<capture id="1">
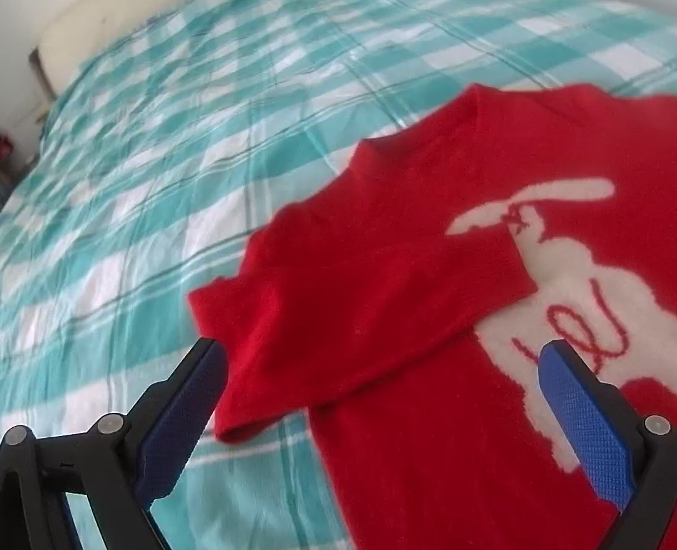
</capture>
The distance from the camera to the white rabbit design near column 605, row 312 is 18.9 cm.
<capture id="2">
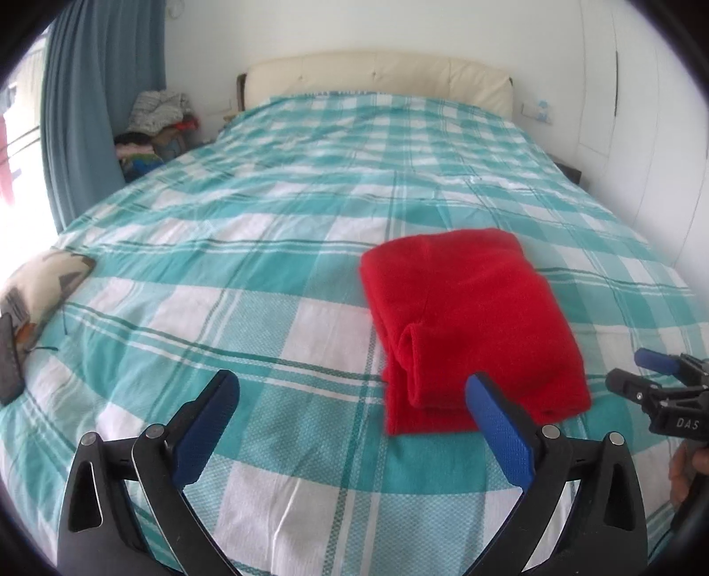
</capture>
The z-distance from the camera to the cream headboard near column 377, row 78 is 112.0 cm.
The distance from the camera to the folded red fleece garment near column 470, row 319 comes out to 21.1 cm.
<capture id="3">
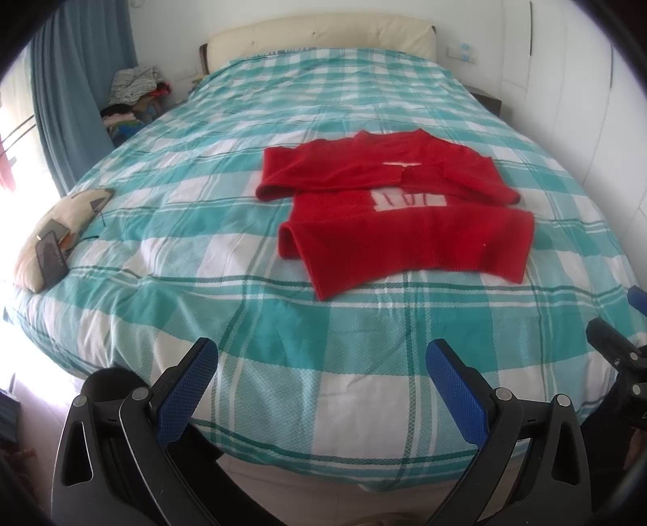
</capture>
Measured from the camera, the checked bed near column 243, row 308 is 24.6 cm away.
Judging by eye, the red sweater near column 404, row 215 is 27.6 cm from the camera.
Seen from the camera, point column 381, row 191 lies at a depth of 34.9 cm.
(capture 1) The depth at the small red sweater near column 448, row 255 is 25.3 cm.
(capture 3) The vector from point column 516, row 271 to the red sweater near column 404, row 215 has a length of 15.7 cm.
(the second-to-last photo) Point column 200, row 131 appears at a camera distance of 158.0 cm.
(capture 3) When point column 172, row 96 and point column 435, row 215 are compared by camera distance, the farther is point column 172, row 96.
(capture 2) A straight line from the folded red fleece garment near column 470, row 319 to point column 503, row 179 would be 57.0 cm long.
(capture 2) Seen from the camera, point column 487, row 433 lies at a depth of 8.4 cm.
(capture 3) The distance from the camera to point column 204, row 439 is 17.3 cm.
